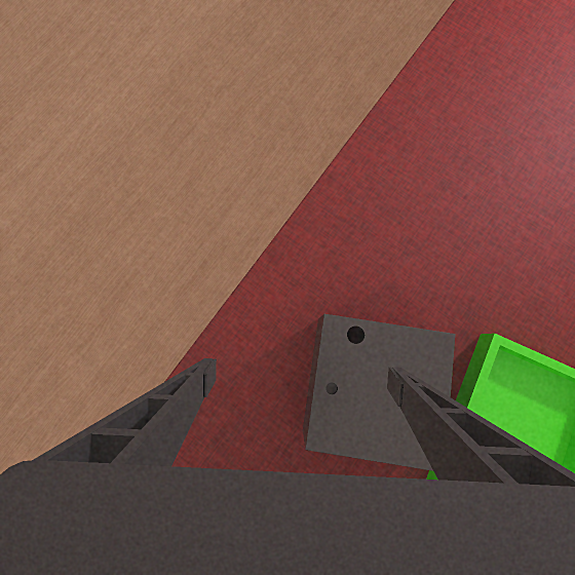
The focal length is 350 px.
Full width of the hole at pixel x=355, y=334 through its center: 1.6 cm
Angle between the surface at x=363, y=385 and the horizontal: 0 deg
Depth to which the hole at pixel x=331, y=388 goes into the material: 0.6 cm
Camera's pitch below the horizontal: 81 deg
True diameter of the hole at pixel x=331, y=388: 1.0 cm
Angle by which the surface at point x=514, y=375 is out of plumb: 90 deg
